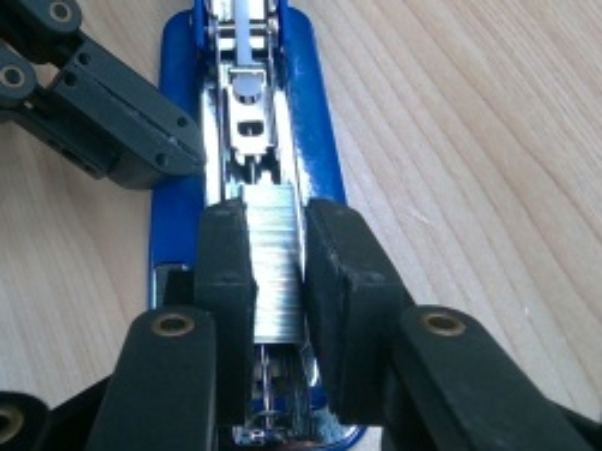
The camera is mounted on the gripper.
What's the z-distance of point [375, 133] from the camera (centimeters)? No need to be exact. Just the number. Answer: 17
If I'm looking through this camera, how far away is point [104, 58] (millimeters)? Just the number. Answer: 112
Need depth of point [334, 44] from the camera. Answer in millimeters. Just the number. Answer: 178
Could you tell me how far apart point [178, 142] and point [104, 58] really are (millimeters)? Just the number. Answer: 25
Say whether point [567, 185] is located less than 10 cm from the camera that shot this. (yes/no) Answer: No.
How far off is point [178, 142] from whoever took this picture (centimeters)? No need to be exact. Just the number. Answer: 12
